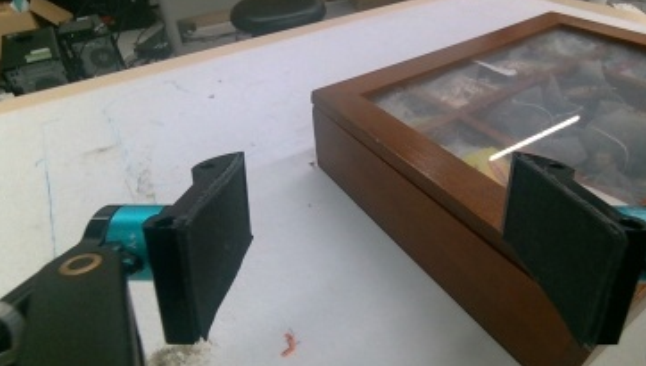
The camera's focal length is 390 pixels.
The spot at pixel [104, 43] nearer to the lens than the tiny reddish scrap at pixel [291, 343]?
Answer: No
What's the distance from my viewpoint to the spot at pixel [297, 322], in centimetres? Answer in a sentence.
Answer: The spot at pixel [297, 322] appears at a camera distance of 19.5 centimetres.
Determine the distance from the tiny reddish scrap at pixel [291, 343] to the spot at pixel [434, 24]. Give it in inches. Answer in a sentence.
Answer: The Euclidean distance from the tiny reddish scrap at pixel [291, 343] to the spot at pixel [434, 24] measures 18.1 inches.
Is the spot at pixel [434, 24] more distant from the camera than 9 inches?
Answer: Yes
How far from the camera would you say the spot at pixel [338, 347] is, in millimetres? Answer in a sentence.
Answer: The distance between the lens and the spot at pixel [338, 347] is 183 millimetres.
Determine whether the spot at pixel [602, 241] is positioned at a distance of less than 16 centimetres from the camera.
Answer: Yes
